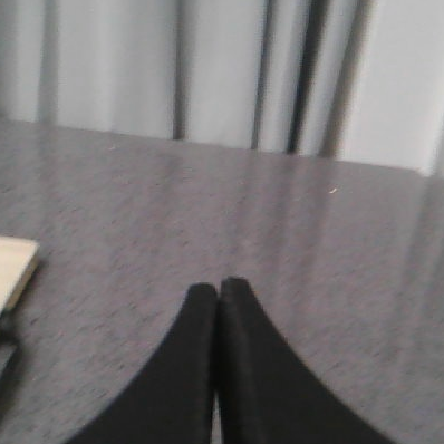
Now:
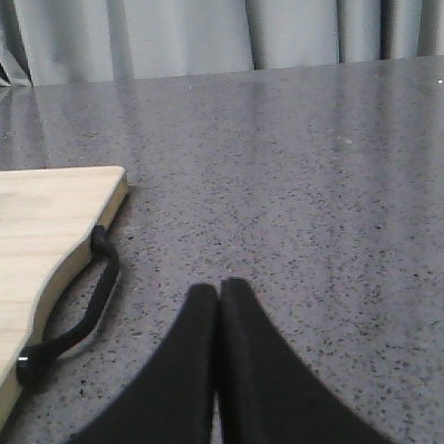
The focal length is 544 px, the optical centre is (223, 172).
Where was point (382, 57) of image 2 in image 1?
[290, 147]
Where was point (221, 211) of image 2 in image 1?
[122, 303]
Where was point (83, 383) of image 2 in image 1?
out of view
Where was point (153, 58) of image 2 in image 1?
[80, 109]
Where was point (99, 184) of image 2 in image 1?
[11, 261]
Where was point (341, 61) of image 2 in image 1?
[254, 147]
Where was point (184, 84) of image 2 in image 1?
[106, 143]
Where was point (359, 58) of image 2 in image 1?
[270, 146]
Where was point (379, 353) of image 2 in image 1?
out of view
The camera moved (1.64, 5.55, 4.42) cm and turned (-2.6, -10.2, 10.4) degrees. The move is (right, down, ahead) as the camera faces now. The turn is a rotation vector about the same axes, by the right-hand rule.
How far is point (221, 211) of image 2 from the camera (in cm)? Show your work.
Same point in image 1: (122, 303)
Lens distortion: small
With the camera's turn undone = (122, 303) rotated by (2.6, 10.2, -10.4) degrees = (242, 283)
Parallax in y = 283 - 211 = 72 px
Pixels from centre = 283 - 172 = 111 px
Depth = (focal length · move down - pixels from centre · move ahead) / parallax = (544 · 5.55 - 111 · 4.42) / 72 = (3019.2 - 490.62) / 72 = 2528.58 / 72 = 35.1 cm
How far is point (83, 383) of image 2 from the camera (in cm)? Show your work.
Same point in image 1: out of view, so can't triangulate
Depth by eye ≈ 22.4 cm
